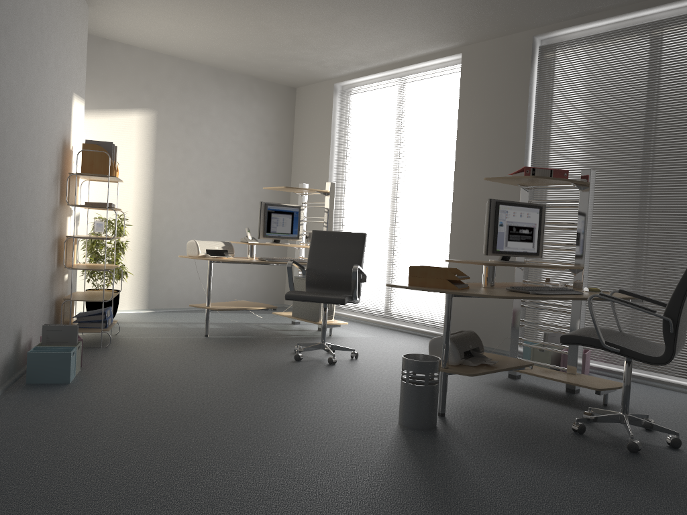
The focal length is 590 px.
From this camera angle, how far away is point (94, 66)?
6360mm

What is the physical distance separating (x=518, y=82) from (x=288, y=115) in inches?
137

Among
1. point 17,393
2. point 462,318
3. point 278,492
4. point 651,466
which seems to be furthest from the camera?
point 462,318

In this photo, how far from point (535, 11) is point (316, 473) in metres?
4.27

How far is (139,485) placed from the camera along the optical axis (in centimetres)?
228

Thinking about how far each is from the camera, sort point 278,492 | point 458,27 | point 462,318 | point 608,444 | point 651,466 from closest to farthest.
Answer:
point 278,492 < point 651,466 < point 608,444 < point 458,27 < point 462,318

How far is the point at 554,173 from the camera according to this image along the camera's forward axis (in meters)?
4.04

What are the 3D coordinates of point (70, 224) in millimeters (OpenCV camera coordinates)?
(-2383, -290, 5199)

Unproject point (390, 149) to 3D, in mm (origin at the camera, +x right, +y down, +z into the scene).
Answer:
(546, -1250, 6866)

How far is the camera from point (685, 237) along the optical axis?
449 cm

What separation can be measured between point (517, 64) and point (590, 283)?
2.13 meters

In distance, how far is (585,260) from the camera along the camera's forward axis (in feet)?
13.5

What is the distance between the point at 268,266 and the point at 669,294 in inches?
193

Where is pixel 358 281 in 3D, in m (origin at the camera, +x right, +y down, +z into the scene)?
(0.13, 0.21, 4.99)

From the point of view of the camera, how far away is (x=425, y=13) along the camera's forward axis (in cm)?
520

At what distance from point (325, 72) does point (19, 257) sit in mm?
4571

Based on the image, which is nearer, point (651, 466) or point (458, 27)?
point (651, 466)

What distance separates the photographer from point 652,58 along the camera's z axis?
470 cm

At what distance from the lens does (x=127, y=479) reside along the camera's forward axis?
2.33 m

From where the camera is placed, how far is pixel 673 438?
3095 mm

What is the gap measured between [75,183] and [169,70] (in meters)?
2.51

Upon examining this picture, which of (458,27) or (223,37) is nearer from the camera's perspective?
(458,27)

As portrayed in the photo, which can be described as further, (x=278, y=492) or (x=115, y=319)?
(x=115, y=319)
